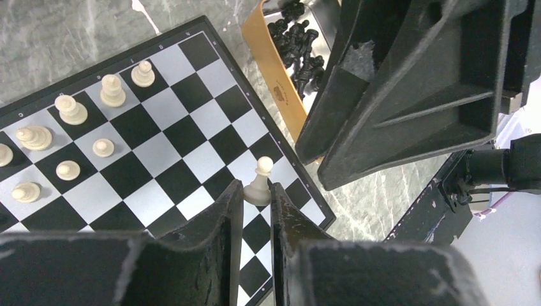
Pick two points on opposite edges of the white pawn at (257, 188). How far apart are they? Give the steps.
Physical size ≈ 2.4 cm
Edge pixels: (256, 205), (260, 158)
Apparent size = √((260 - 256)² + (205 - 158)²) = 47 px
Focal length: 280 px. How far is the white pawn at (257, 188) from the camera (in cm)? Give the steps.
Depth = focal length × physical size / apparent size = 280 × 2.4 / 47 = 14.3 cm
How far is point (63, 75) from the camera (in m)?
0.241
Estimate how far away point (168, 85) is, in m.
0.266
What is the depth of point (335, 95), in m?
0.146
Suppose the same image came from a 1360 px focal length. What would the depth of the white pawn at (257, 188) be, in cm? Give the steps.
Depth = focal length × physical size / apparent size = 1360 × 2.4 / 47 = 69.4 cm
